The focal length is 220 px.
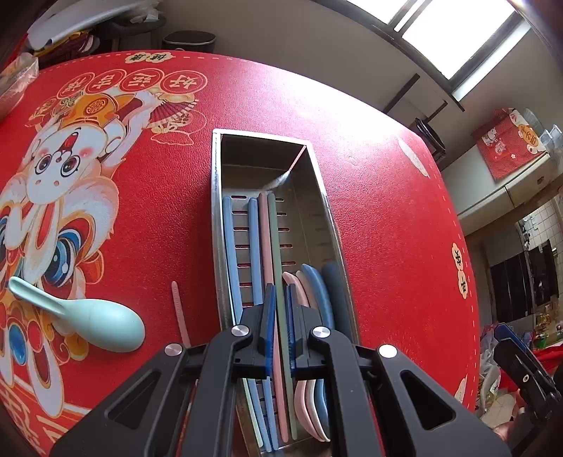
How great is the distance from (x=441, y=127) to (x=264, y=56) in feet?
4.35

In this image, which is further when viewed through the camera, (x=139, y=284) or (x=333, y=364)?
(x=139, y=284)

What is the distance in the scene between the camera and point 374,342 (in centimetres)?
18.6

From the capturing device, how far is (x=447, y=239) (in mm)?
325

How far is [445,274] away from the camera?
280 mm

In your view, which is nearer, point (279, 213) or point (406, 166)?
point (279, 213)

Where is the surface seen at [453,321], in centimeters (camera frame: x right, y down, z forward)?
(28.7, 14.4, 24.9)

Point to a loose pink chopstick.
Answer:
[179,309]

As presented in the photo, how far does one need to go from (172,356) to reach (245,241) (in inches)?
4.95

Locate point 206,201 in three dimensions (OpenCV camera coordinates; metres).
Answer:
(-0.065, -0.028, 0.182)

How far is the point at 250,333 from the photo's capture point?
0.256ft

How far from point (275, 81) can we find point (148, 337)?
1.319ft

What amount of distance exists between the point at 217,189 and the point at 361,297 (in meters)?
0.17

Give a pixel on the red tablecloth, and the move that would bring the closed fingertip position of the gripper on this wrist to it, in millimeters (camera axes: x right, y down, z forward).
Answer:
[158, 211], offset (-102, -54, 32)

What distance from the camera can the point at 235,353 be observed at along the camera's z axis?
0.233 ft

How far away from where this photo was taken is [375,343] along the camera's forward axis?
186 mm

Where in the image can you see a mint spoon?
(102, 323)

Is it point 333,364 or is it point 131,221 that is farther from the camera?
point 131,221

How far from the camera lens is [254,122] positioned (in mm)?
247

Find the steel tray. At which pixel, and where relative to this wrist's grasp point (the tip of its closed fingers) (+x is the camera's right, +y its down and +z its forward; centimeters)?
(215, 211), offset (-4.2, -5.0, 0.7)

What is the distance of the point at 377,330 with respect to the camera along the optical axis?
0.19 m

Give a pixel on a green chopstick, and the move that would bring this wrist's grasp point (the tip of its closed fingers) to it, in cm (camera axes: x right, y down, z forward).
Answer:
[276,246], offset (-0.2, -2.4, 5.3)
